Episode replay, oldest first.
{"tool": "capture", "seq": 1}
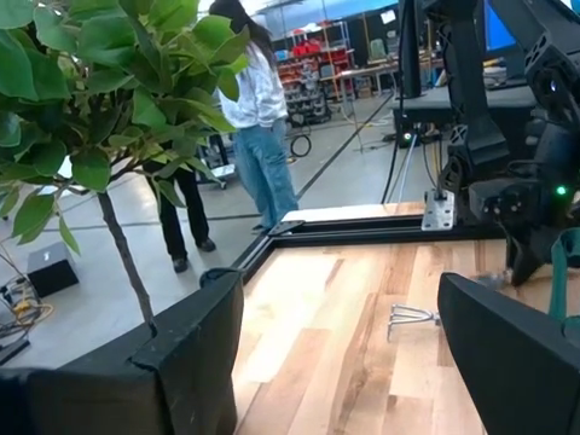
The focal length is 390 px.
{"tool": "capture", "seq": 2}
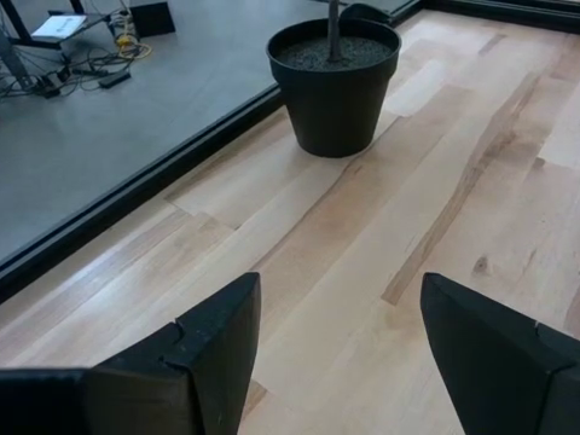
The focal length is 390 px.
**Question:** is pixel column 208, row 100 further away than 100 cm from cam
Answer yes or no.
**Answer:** yes

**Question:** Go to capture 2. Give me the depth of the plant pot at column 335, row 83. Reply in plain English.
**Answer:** Around 32 cm.

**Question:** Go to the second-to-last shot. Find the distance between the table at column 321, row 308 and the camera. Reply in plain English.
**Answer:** Approximately 55 cm.

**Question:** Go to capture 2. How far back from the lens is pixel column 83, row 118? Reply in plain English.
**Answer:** Roughly 227 cm.

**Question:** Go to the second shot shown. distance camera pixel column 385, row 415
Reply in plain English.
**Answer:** 22 cm.

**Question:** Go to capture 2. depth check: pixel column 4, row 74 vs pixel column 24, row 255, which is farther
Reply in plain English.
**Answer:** I'd go with pixel column 4, row 74.

